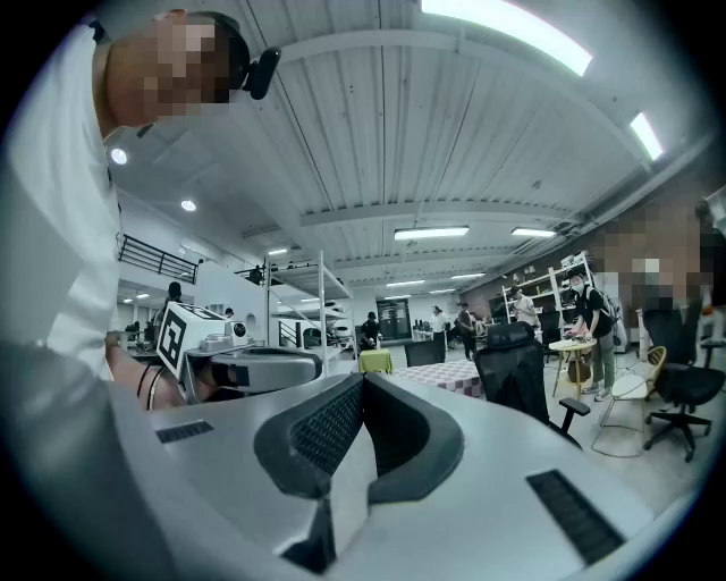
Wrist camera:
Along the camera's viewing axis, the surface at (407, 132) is one hundred twenty-seven centimetres out.
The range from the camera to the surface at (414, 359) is two hundred five centimetres.
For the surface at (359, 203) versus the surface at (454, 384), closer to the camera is the surface at (454, 384).
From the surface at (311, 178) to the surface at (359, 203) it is seventy-six centimetres.
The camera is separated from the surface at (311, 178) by one hundred seventy-six centimetres.
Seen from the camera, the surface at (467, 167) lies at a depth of one hundred sixty-three centimetres.
